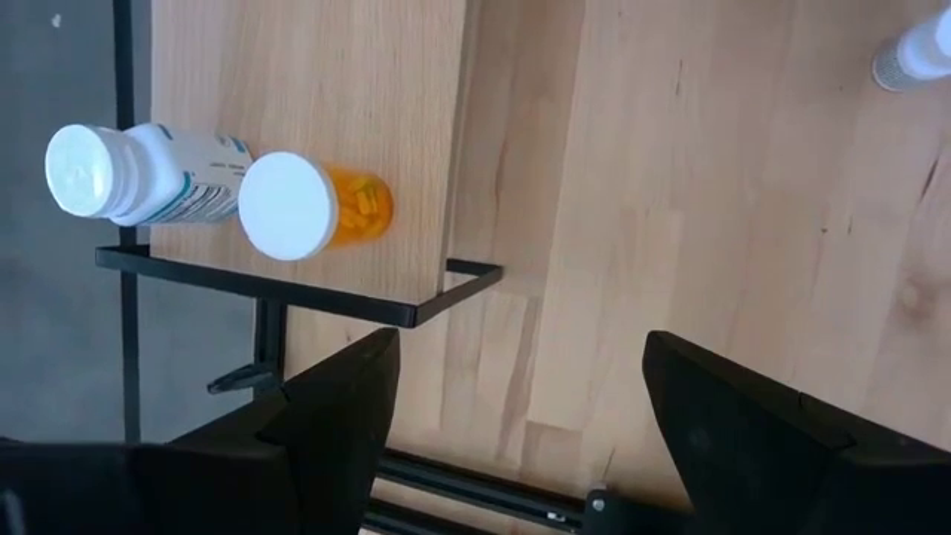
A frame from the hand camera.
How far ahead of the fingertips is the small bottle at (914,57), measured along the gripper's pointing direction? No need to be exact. around 8 inches
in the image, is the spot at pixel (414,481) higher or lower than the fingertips lower
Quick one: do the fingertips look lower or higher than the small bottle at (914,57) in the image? lower
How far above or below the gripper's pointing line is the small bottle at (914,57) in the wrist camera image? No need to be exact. up by 3 inches
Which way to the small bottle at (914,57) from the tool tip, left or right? right
